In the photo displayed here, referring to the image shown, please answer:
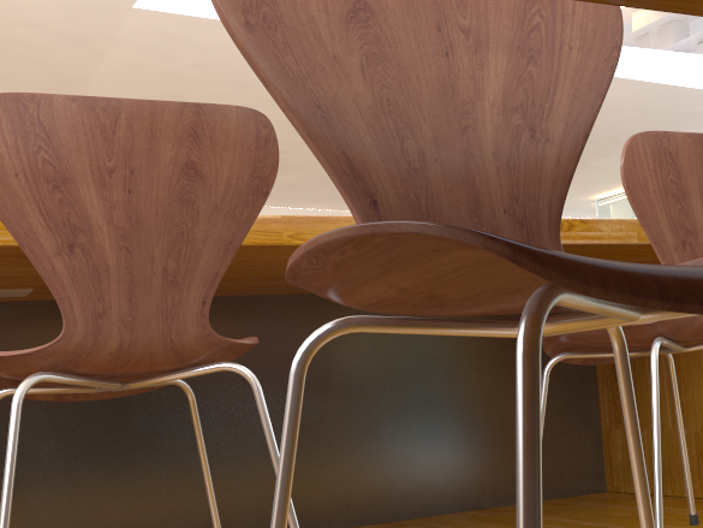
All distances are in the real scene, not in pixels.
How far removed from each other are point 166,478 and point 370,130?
1640 mm

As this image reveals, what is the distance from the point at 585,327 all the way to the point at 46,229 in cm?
79

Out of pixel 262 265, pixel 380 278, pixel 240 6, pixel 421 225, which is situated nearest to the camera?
pixel 421 225

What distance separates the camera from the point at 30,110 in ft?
4.21

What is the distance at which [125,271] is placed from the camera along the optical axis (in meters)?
1.32

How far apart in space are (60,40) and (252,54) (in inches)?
256

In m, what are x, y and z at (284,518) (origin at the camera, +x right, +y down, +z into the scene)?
(-0.05, 0.18, 0.76)

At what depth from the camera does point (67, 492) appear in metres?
2.22

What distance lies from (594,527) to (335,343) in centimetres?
74

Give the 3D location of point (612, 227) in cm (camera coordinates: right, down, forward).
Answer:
(49, -7, 201)

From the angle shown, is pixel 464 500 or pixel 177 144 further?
pixel 464 500

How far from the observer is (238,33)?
31.5 inches

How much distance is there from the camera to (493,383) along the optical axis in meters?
2.70

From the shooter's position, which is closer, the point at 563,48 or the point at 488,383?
the point at 563,48

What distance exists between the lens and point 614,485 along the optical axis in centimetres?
278

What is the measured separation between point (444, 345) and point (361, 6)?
6.07ft

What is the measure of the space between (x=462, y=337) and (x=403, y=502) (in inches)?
17.4

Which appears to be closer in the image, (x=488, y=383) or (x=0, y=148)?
(x=0, y=148)

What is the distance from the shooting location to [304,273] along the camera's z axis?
2.24 feet

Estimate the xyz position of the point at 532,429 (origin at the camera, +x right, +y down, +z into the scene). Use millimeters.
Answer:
(85, 78, 495)

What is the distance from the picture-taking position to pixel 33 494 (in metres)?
2.19

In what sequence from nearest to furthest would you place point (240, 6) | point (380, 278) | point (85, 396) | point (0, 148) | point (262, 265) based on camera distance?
point (380, 278) < point (240, 6) < point (0, 148) < point (85, 396) < point (262, 265)

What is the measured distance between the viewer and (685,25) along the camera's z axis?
11281 millimetres
